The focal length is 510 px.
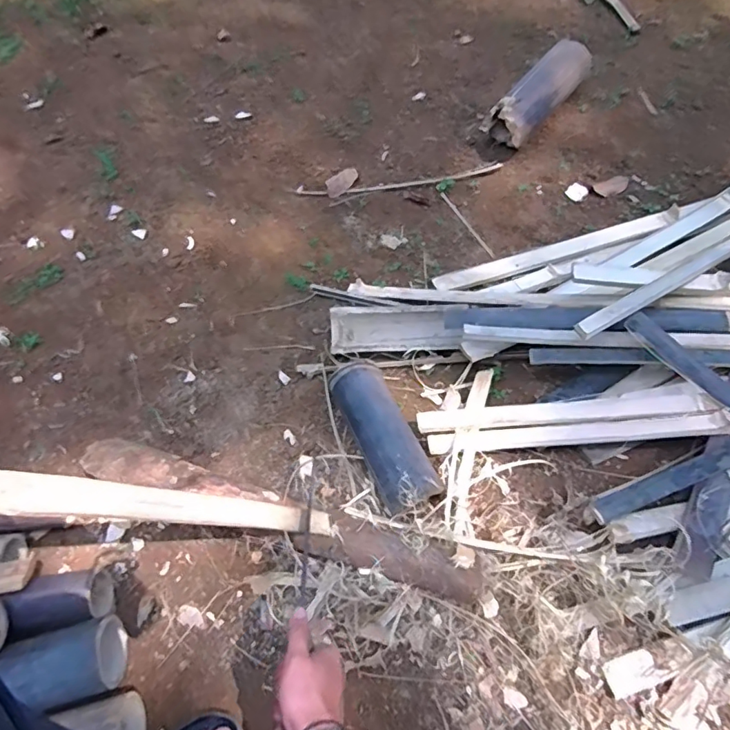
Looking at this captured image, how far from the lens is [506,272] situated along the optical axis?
97.6 centimetres

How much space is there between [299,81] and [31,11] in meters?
0.915

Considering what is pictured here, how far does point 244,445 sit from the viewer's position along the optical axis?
32.24 inches

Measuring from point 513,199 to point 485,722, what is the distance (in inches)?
37.25

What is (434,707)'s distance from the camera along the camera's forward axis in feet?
2.066

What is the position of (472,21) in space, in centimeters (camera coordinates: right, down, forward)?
(30.8, -98.5, 146.7)

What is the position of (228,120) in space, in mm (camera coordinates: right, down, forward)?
(-348, -621, 1299)

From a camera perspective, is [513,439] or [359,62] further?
[359,62]

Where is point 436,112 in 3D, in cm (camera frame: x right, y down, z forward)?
(17.7, -62.6, 126.6)

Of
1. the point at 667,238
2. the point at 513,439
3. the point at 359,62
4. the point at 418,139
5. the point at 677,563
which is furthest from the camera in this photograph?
the point at 359,62

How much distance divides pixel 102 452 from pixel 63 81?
108.8 cm

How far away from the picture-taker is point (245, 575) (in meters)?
0.712

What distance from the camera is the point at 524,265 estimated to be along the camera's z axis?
38.73 inches

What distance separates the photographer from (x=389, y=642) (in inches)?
25.87

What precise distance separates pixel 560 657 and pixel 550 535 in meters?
0.154

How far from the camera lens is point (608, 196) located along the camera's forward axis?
43.56 inches

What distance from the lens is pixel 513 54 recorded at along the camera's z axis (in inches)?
53.87

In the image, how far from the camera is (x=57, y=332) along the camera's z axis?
95.1 centimetres

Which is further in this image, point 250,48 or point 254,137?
point 250,48

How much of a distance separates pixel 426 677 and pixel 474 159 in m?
1.031

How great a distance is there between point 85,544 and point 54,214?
0.768 m

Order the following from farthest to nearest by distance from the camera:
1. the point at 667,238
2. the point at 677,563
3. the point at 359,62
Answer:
the point at 359,62, the point at 667,238, the point at 677,563

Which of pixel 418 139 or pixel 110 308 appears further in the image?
pixel 418 139
